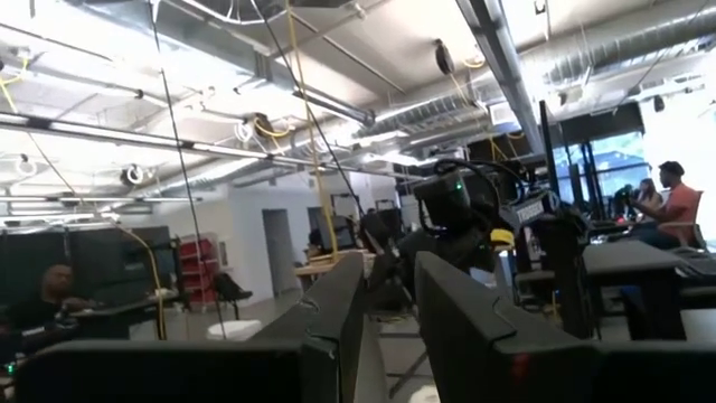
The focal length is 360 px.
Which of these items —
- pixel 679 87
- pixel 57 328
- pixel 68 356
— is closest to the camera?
pixel 68 356

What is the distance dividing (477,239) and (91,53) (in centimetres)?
346.2

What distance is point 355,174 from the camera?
564.2cm

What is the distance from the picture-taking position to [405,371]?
3.01 metres

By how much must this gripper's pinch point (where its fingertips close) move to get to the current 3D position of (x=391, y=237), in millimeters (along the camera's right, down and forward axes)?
(29, 24, 364)

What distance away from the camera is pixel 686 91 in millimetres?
4407

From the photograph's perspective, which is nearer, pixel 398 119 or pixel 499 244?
pixel 499 244

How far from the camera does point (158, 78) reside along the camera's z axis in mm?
3318

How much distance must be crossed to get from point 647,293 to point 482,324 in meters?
1.33

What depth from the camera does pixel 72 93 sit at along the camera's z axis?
3.32 m

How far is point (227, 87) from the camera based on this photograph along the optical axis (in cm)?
356.5

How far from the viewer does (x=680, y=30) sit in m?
3.27

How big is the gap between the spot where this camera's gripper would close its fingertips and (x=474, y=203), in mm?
396

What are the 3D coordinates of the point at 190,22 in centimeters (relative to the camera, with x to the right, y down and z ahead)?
(-132.2, -141.4, 279.2)

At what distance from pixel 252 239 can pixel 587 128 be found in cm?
500.7

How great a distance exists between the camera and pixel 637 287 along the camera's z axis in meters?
1.09

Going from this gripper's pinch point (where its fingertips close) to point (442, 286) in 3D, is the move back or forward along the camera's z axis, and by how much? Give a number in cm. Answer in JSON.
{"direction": "back", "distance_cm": 2.8}

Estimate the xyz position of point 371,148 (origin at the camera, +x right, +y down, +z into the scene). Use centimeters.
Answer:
(17.3, -88.3, 566.7)

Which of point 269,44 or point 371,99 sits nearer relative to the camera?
point 269,44

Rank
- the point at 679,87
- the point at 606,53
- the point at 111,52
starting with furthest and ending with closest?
the point at 679,87
the point at 606,53
the point at 111,52

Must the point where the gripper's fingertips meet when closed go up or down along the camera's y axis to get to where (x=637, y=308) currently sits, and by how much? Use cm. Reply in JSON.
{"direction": "down", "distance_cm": 32.4}

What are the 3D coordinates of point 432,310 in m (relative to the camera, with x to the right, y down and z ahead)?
(0.017, 0.026, 0.088)

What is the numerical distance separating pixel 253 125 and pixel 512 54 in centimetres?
316.7

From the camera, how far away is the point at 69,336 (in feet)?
7.06

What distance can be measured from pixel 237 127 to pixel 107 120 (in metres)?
1.37

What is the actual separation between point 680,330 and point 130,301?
2.85 m

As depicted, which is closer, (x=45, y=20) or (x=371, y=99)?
(x=45, y=20)
